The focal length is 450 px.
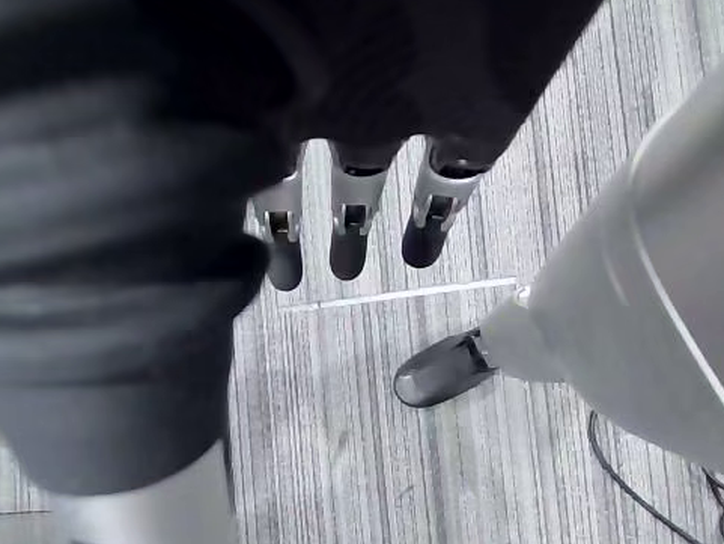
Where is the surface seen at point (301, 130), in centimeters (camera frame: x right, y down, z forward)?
(-1.0, -2.2, 7.4)

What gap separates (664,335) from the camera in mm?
116

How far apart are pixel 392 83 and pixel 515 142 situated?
0.56 m

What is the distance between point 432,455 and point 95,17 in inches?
23.09

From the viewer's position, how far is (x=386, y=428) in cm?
56.8

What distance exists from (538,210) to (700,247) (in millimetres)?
496

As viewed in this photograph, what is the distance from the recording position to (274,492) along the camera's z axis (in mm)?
579

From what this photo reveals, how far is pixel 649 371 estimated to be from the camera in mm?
129

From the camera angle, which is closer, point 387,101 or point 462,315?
point 387,101

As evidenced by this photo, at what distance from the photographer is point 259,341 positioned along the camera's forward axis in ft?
2.00

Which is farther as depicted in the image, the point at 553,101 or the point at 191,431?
the point at 553,101

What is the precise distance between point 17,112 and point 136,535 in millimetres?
51

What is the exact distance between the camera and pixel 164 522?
0.184 ft

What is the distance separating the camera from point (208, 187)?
48 mm

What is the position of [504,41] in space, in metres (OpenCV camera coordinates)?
(0.019, -0.031, 0.068)

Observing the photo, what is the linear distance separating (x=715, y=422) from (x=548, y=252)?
48.0 cm

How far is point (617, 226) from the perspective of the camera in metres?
0.13

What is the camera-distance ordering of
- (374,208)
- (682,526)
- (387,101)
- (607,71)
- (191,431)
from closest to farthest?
(191,431) → (387,101) → (374,208) → (682,526) → (607,71)

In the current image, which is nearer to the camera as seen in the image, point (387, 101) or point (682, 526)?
point (387, 101)

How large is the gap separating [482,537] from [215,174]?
2.004 ft

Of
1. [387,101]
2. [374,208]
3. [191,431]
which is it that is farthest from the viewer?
[374,208]

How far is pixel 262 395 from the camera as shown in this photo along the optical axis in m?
0.60

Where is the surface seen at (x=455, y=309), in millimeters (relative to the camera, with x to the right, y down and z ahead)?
(116, 49, 573)
